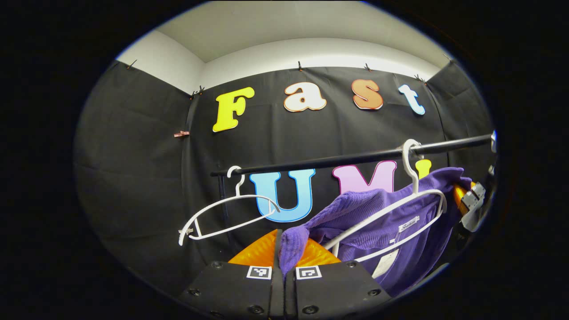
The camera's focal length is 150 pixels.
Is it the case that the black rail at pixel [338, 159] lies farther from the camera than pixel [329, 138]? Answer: no
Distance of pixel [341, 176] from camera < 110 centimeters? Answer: yes
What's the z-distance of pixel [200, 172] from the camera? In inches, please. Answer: about 31.8 inches
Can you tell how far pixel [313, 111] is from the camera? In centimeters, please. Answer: about 72.9 centimeters
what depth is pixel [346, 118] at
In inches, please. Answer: about 27.3 inches
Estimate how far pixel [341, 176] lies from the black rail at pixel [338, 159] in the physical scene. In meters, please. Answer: about 0.474 meters
